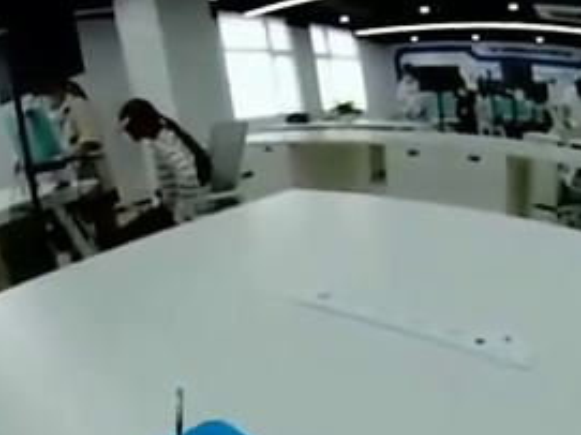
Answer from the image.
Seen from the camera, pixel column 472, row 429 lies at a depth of 30.1 cm.
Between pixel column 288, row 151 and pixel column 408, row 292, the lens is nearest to pixel column 408, row 292.
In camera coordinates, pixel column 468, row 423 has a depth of 30.9 cm.
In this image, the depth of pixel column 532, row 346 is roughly 41.3 cm.
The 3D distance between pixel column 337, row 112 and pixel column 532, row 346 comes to 532.2 cm.
